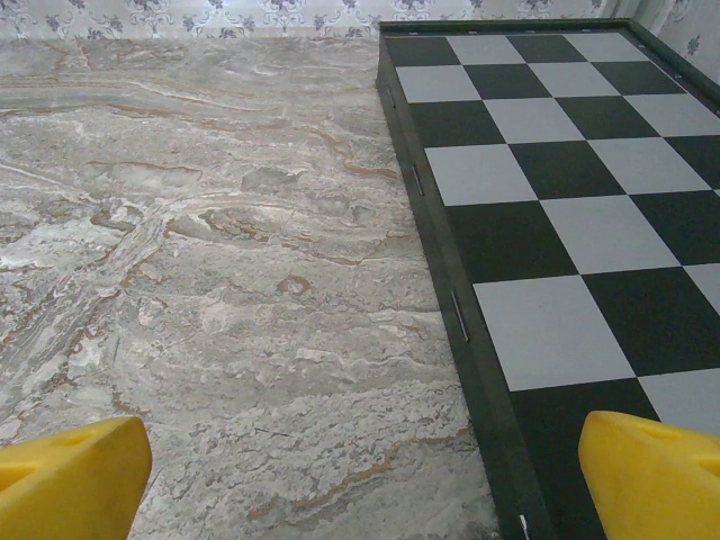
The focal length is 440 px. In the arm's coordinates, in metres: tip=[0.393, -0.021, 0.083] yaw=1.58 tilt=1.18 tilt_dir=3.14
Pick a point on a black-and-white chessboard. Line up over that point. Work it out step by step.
Black-and-white chessboard: at (551, 181)
Where the gripper would land: (361, 514)
Offset right in the image: about 0.082 m
Offset up in the image: about 0.118 m
Image right, in the arm's axes = (cos(yaw), sin(yaw)) = (cos(1.58), sin(1.58)) = (-0.009, 1.000)
Image up, in the arm's axes = (-sin(yaw), cos(yaw)) = (-1.000, -0.009)
Move = offset right * image right + offset up * image up = 0.082 * (-0.009, 1.000) + 0.118 * (-1.000, -0.009) = (-0.119, 0.081) m
Target = tip + move = (0.393, -0.021) + (-0.119, 0.081) = (0.274, 0.060) m
Distance to move = sqrt((-0.119)^2 + 0.081^2) = 0.144 m
Lined up to begin with (within 0.02 m)? 0.144 >= 0.02, so no
